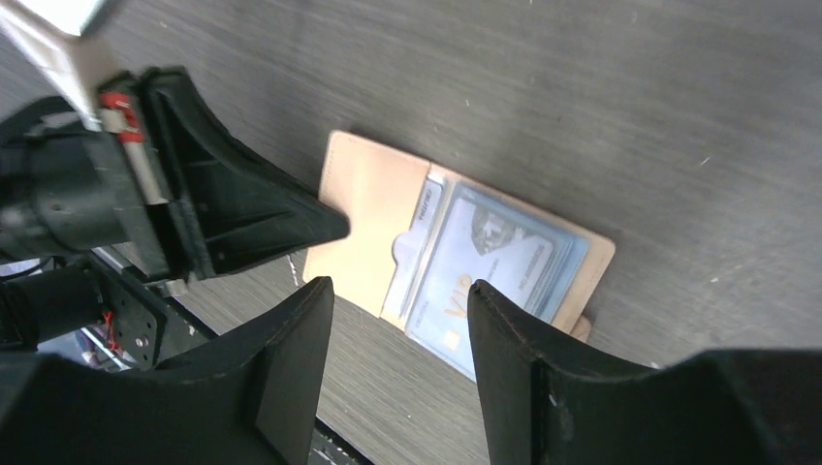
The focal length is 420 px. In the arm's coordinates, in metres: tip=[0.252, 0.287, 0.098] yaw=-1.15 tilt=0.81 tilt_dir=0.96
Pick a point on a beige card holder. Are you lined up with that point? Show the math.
Beige card holder: pixel (372, 183)
Spot straight below the gripper: (474, 244)
Offset right in the image ~ -0.058 m
Offset up in the image ~ 0.030 m
Image right, in the arm's axes = (cos(yaw), sin(yaw)) = (cos(-1.15), sin(-1.15)) = (0.408, -0.913)
Image up, in the arm's axes = (-sin(yaw), cos(yaw)) = (0.913, 0.408)
Move = offset right * image right + offset up * image up = -0.058 * (0.408, -0.913) + 0.030 * (0.913, 0.408) = (0.004, 0.065) m
New position = tip + move = (0.252, 0.287) + (0.004, 0.065) = (0.256, 0.352) m
Distance to move = sqrt(0.004**2 + 0.065**2) = 0.065 m
Lined up (within 0.02 m)? 0.065 >= 0.02, so no
